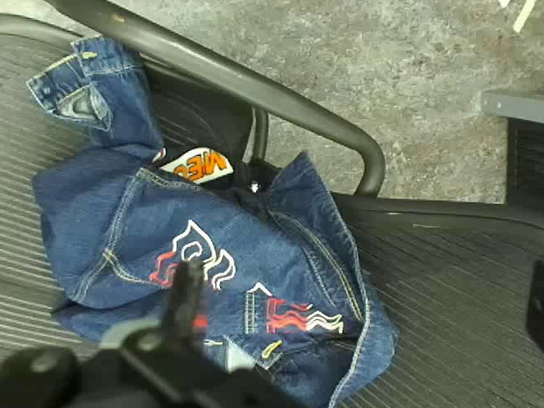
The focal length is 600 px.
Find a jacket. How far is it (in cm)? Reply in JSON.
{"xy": [230, 235], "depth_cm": 61.6}
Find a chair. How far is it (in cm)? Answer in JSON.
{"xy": [459, 285], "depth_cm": 56.7}
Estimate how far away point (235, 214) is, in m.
0.624
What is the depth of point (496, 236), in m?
0.544
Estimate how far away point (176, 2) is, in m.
1.203
